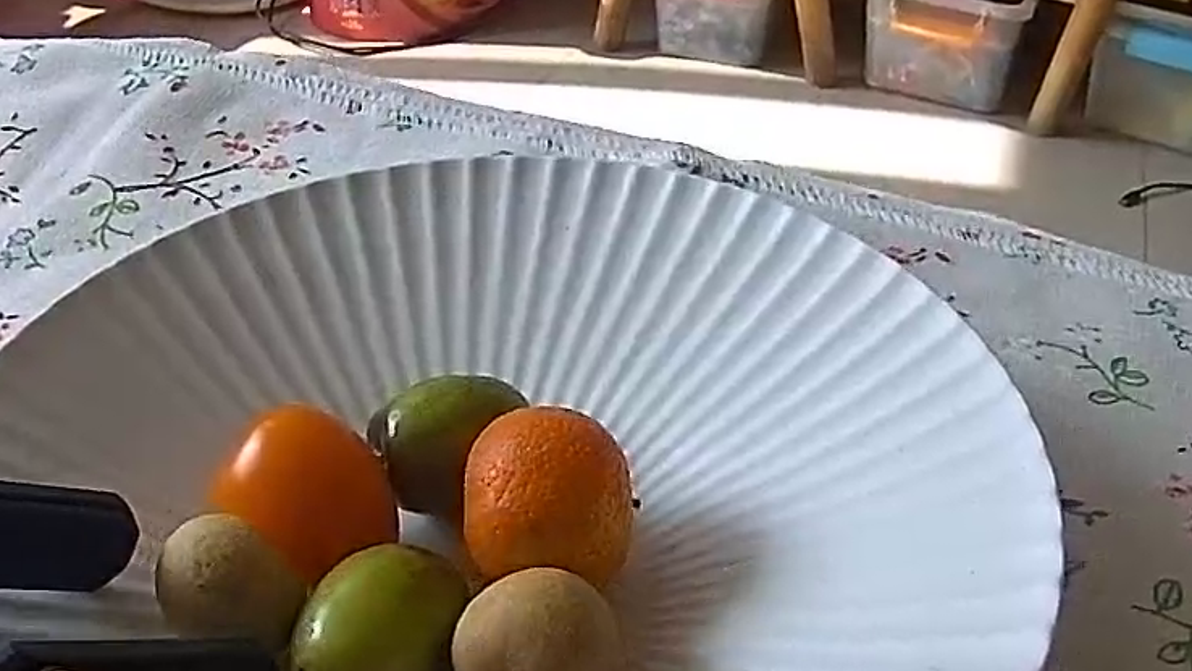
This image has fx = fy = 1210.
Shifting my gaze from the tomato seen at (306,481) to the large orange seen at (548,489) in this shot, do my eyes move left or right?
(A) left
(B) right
(B) right
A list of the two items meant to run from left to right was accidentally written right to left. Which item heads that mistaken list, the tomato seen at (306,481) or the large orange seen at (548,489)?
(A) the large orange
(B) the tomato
(A) the large orange
